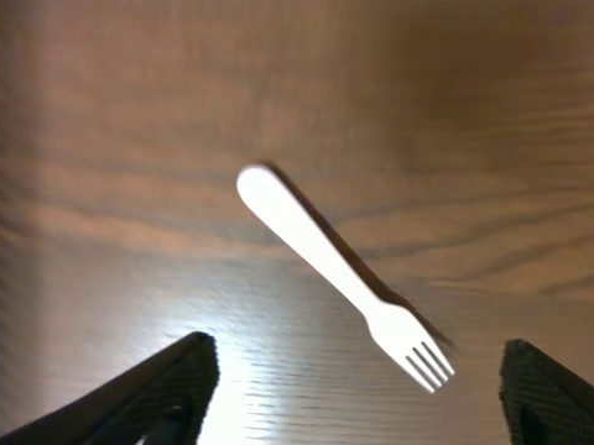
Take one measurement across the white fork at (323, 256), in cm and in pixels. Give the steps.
Real size ~ 17.0 cm
Endpoints: (240, 172), (446, 381)
Size in the image = sqrt((446 - 240)**2 + (381 - 172)**2) = 293 px
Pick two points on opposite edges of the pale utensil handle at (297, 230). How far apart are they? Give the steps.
Real size ~ 10.9 cm
Endpoints: (243, 169), (369, 313)
Size in the image = sqrt((369 - 243)**2 + (313 - 169)**2) = 191 px
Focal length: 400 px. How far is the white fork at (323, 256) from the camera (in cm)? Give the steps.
Depth = focal length * real size / size in the image = 400 * 17.0 / 293 = 23.2 cm
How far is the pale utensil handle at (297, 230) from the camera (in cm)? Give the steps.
Depth = focal length * real size / size in the image = 400 * 10.9 / 191 = 22.8 cm
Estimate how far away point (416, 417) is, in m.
0.238
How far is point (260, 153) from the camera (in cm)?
22.6
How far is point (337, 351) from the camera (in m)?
0.234
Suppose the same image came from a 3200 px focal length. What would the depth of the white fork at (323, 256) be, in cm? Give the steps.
Depth = focal length * real size / size in the image = 3200 * 17.0 / 293 = 185.7 cm
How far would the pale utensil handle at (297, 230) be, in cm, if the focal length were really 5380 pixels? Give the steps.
Depth = focal length * real size / size in the image = 5380 * 10.9 / 191 = 307.0 cm
